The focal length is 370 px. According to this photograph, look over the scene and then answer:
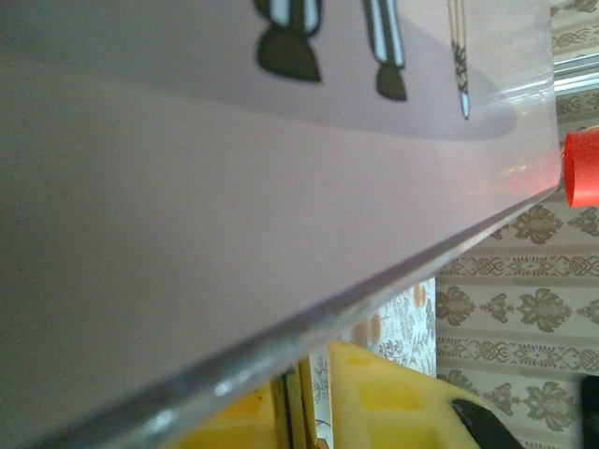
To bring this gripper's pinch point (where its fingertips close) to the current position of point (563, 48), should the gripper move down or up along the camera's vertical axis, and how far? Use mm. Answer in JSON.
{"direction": "up", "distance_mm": 325}

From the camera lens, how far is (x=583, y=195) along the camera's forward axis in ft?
1.256

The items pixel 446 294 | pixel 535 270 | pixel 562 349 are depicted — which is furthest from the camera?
pixel 446 294

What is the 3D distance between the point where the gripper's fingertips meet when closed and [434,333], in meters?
0.551

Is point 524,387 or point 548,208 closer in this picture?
point 524,387

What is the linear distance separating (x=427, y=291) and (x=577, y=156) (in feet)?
0.872

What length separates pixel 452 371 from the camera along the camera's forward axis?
603mm

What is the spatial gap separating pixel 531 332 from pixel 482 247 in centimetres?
15.3

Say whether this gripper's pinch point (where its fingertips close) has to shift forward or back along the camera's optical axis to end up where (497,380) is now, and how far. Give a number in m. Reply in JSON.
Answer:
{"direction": "forward", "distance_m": 0.475}

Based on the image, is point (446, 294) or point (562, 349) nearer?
point (562, 349)

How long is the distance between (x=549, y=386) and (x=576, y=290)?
0.491ft

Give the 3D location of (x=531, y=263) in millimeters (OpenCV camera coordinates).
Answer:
(372, 62, 589)

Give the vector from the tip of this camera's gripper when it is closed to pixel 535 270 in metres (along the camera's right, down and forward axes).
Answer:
(0.374, 0.039, 0.489)

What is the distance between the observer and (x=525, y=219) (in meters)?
0.612

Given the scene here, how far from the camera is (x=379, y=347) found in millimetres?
345

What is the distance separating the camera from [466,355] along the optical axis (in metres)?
0.600

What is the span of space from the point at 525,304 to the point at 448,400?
24.44 inches

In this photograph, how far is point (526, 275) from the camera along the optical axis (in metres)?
0.588

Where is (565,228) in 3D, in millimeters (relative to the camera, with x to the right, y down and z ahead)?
(422, 6, 579)

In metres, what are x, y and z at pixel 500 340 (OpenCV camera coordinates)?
(0.318, 0.186, 0.581)

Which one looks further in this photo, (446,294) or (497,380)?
(446,294)

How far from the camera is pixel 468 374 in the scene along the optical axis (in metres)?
0.591

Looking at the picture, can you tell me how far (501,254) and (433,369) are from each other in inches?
8.89

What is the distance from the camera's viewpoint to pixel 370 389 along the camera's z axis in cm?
7.0

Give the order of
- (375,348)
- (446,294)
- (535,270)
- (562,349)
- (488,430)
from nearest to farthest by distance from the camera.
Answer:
(488,430) < (375,348) < (562,349) < (535,270) < (446,294)

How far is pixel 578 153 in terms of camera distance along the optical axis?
1.218 feet

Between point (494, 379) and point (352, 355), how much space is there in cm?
61.1
